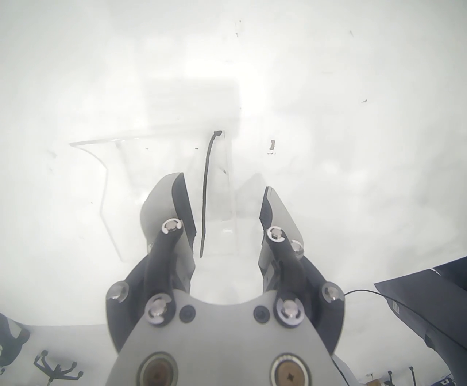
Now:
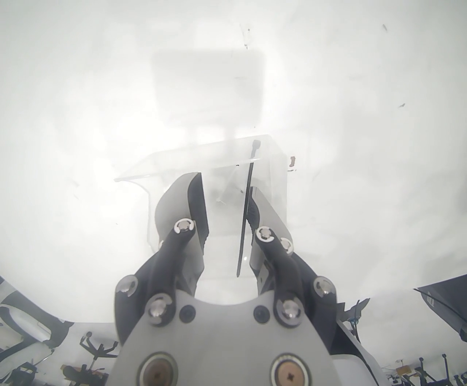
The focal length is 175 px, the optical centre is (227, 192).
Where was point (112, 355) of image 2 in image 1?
[70, 376]
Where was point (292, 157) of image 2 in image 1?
[272, 140]
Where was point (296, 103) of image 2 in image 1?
[276, 90]
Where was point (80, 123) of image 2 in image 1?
[67, 90]
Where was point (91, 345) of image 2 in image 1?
[46, 365]
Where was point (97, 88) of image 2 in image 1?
[91, 56]
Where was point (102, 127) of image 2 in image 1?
[90, 96]
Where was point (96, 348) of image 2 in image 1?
[52, 368]
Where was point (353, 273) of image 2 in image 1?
[325, 262]
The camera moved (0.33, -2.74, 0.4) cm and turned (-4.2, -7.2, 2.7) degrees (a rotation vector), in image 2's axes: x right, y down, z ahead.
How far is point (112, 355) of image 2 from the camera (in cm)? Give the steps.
Match in image 1: (70, 376)
Lens distortion: too large to triangulate
Depth ≈ 187.3 cm
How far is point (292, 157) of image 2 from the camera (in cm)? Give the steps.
Match in image 1: (272, 140)
Lens distortion: small
Corrected for the turn = (272, 140) rotated by (4.2, 7.2, -2.7) degrees = (295, 120)
Parallax in y = 120 - 157 = -37 px
Pixels from centre = 120 - 192 = -72 px
Depth = (focal length · move down - pixels from centre · move ahead) / parallax = (175 · (-2.74) - (-72) · 0.4) / (-37) = (-479.5 - (-28.8)) / (-37) = -450.7 / (-37) = 12.2 cm
